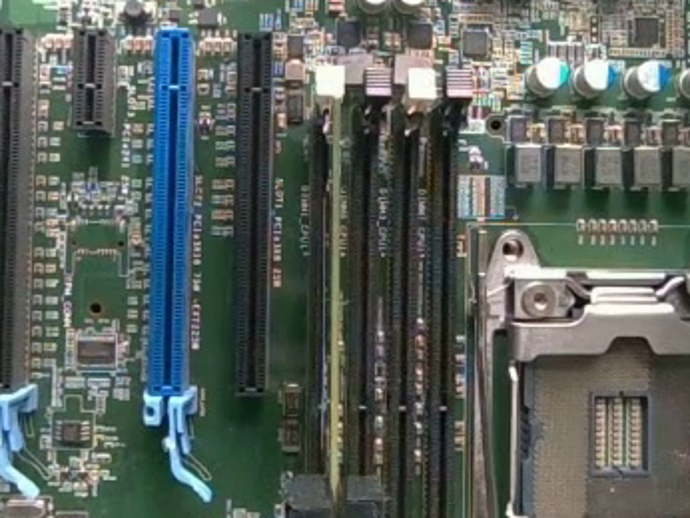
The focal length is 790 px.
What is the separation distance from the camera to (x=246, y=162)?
0.651 ft

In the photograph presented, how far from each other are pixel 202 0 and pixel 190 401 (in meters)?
0.103

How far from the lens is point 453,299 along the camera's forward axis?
0.207 metres

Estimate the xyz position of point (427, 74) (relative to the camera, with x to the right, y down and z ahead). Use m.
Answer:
(0.020, -0.045, 0.188)

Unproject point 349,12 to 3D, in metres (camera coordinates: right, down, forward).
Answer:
(0.001, -0.065, 0.204)

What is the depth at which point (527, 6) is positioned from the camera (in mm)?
208

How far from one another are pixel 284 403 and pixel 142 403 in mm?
36

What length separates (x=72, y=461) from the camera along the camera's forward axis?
20.1cm

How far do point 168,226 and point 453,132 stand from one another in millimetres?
76

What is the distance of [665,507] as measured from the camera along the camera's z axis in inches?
8.38

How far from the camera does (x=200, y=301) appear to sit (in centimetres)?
20.2

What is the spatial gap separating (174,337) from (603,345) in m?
0.108

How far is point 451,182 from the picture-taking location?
206mm

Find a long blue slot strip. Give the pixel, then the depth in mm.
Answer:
[172, 232], 196 mm

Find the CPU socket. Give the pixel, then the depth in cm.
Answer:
(619,421), 21.1 cm

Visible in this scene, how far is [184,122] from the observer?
19.5 centimetres
